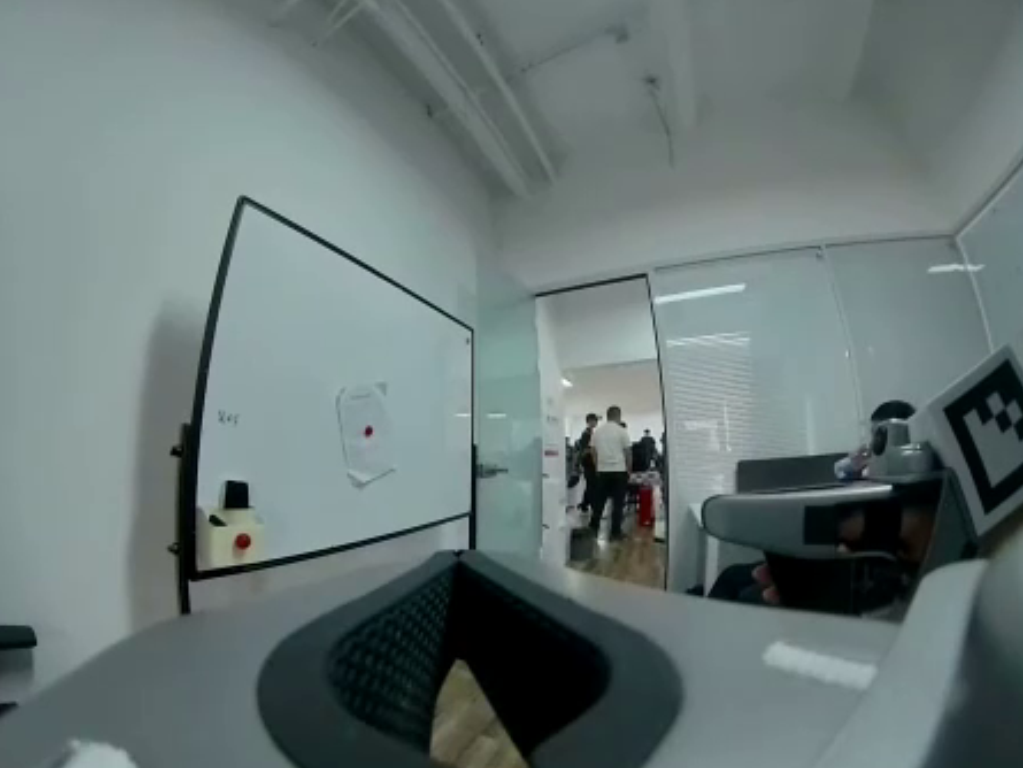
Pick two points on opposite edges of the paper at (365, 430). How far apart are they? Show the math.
True size ≈ 29.2 cm
Edge pixels: (359, 387), (372, 481)
Size in pixels = √((372 − 359)² + (481 − 387)²) = 95 px
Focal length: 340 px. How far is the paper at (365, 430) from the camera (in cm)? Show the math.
Distance from the camera = focal length × true size / size in pixels = 340 × 29.2 / 95 = 104.5 cm
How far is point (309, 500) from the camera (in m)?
0.832
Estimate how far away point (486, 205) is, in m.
2.930
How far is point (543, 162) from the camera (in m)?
2.512
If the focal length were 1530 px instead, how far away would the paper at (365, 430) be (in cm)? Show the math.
Distance from the camera = focal length × true size / size in pixels = 1530 × 29.2 / 95 = 470.3 cm
